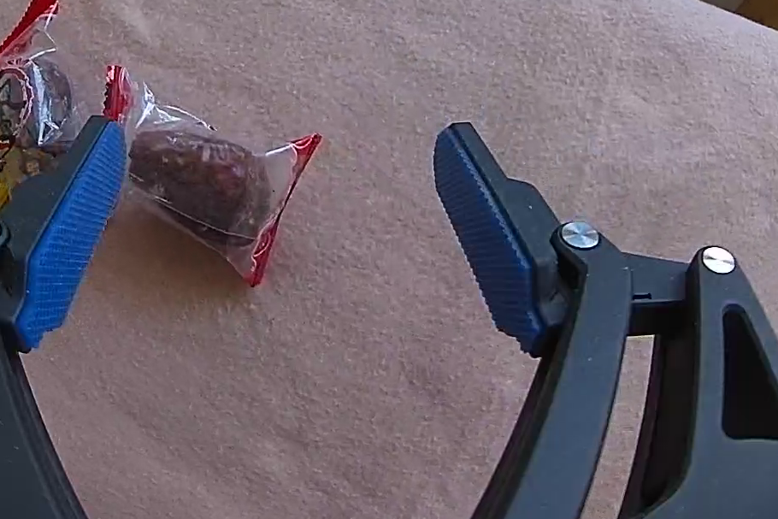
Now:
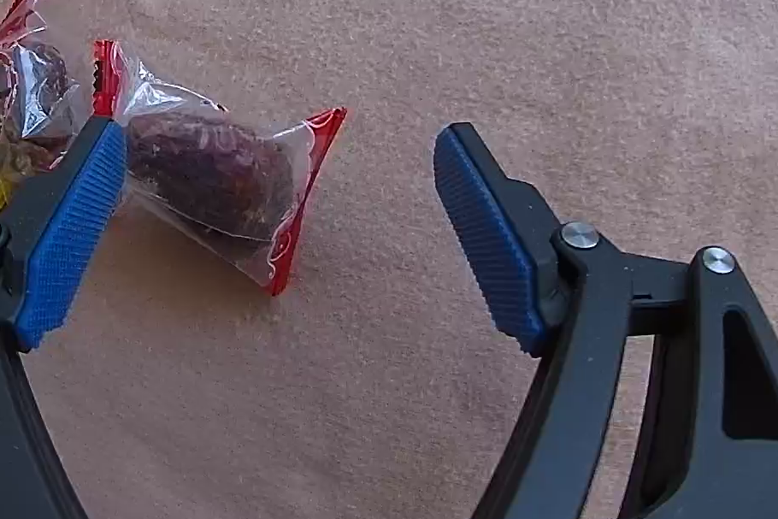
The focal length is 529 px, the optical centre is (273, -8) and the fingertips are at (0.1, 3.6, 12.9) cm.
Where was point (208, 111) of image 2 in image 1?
[203, 131]
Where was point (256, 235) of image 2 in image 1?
[245, 233]
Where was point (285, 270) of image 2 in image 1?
[262, 265]
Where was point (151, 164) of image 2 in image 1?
[159, 172]
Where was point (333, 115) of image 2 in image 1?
[312, 139]
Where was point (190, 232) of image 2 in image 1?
[188, 229]
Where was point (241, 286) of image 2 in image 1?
[224, 279]
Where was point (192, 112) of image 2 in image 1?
[193, 131]
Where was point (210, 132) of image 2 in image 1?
[210, 148]
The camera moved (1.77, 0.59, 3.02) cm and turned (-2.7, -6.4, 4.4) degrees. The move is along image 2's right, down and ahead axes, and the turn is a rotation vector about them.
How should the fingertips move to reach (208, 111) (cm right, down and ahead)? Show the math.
Match in image 1: (203, 131)
Lens distortion: small
With the camera's turn undone = (203, 131) rotated by (2.7, 6.4, -4.4) degrees = (273, 106)
Shift in x = 273 - 208 = 65 px
Pixels from centre = 273 - 273 = 0 px
Depth = (focal length × move right - pixels from centre × move ahead) / shift = (529 × 1.77 - 0 × 3.02) / 65 = (936.33 - 0) / 65 = 936.33 / 65 = 14.4 cm
Right of the camera = (x - centre x) × depth / focal length = (208 - 273) × 14.4 / 529 = -1.8 cm
Down from the camera = (y - centre y) × depth / focal length = (111 - (-8)) × 14.4 / 529 = 3.2 cm
From the fingertips = (right, down, depth) - fingertips = (-1.8, 3.2, 14.4) - (0.1, 3.6, 12.9) = (-1.9, -0.4, 1.5) cm
Between the fingers? no
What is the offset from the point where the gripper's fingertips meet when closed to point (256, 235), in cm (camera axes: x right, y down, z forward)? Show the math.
Match in image 1: (245, 233)
Lens distortion: large, but it mostly cancels out here
With the camera's turn undone = (245, 233) rotated by (2.7, 6.4, -4.4) degrees = (321, 203)
Shift in x = 321 - 256 = 65 px
Pixels from centre = 321 - 273 = 48 px
Depth = (focal length × move right - pixels from centre × move ahead) / shift = (529 × 1.77 - 48 × 3.02) / 65 = (936.33 - 144.96) / 65 = 791.37 / 65 = 12.2 cm
Right of the camera ≈ -0.4 cm
Down from the camera ≈ 6.1 cm
From the fingertips = (right, down, depth) - fingertips = (-0.4, 6.1, 12.2) - (0.1, 3.6, 12.9) = (-0.5, 2.5, -0.7) cm
Between the fingers? no
